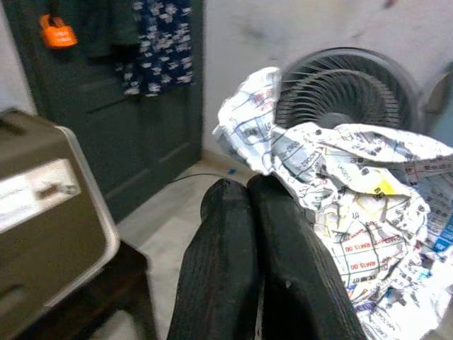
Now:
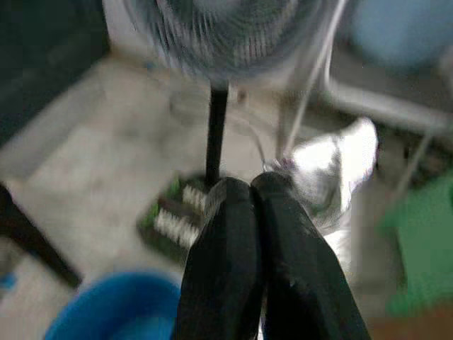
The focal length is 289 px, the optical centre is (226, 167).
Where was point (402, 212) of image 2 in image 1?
out of view
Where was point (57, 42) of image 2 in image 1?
[169, 149]
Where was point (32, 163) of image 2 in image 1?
[133, 244]
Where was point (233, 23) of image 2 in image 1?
hidden
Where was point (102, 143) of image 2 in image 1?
[190, 234]
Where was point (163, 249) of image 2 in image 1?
out of view
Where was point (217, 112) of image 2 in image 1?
hidden
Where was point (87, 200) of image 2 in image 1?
[173, 285]
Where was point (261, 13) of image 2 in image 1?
hidden
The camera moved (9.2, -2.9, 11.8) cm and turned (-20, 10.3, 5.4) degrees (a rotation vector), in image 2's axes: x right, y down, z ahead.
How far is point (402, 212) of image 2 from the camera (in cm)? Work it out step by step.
In image 1: out of view, so can't triangulate
Estimated depth ≈ 83.4 cm
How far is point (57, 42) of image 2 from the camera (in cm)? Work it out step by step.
In image 1: (169, 149)
Lens distortion: small
Corrected for the turn = (169, 149) rotated by (20, -10.3, -5.4) degrees = (97, 46)
Parallax in x = 97 - 57 = 40 px
Pixels from centre = 97 - 226 = -129 px
Depth = (focal length × move right - pixels from centre × move ahead) / parallax = (289 × 9.2 - (-129) × 11.8) / 40 = (2658.8 - (-1522.2)) / 40 = 4181 / 40 = 104.5 cm
